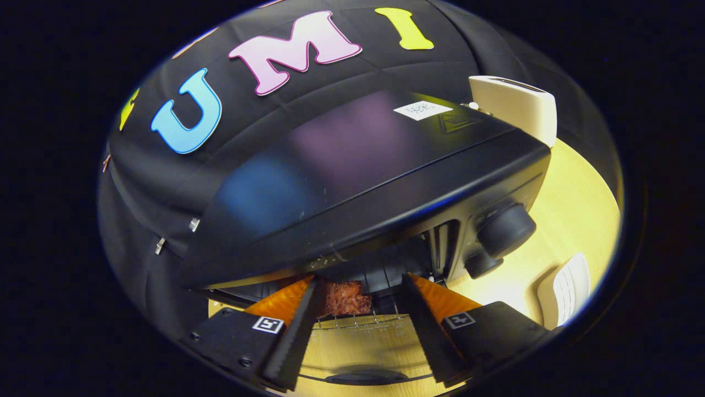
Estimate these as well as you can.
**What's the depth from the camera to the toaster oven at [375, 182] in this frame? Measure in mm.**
About 79 mm.

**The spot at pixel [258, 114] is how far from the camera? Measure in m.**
About 0.421 m.

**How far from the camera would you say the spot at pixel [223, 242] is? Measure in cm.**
About 10.9 cm.

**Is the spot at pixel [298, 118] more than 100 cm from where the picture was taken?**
No.

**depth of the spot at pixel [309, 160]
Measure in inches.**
About 4.8 in.

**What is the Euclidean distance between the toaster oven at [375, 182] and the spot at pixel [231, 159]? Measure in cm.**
About 62.5 cm.

